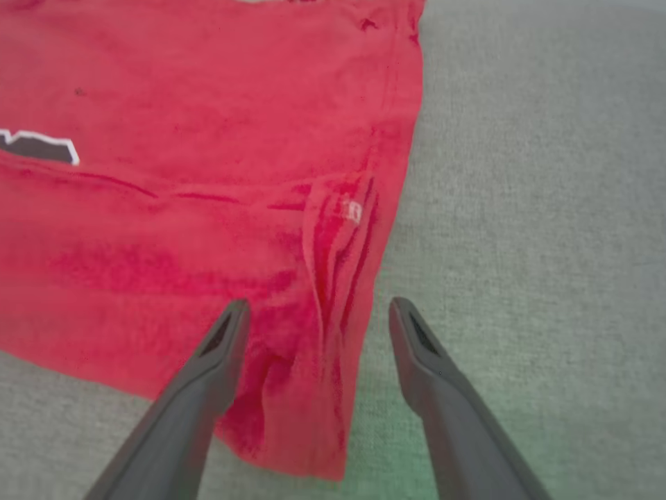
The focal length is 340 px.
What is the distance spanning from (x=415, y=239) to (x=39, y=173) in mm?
168

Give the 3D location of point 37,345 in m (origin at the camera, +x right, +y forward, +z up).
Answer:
(-0.112, 0.119, -0.036)

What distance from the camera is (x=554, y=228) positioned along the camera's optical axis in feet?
0.49

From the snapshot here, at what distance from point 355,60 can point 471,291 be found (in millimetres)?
131

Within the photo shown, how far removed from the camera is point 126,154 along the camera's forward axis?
0.15m

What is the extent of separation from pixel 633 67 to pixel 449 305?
180 millimetres

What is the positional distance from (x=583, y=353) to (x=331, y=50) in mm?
179

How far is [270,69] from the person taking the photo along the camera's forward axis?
0.586ft

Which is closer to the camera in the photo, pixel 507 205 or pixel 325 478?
pixel 325 478

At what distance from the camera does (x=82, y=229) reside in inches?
5.17

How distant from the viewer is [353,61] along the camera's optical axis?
180 mm

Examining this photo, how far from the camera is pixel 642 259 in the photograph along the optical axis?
141 millimetres

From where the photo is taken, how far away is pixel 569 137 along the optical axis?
0.17 metres

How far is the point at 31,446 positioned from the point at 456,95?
0.24 m

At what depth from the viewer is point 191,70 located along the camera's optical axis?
6.97 inches

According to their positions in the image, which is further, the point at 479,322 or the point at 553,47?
the point at 553,47

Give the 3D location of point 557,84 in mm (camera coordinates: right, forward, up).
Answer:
(118, 186, 88)

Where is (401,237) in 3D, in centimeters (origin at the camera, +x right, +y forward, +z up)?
(2.8, 14.6, 0.5)

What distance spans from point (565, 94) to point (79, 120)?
246 millimetres

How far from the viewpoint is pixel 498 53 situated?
7.77 inches
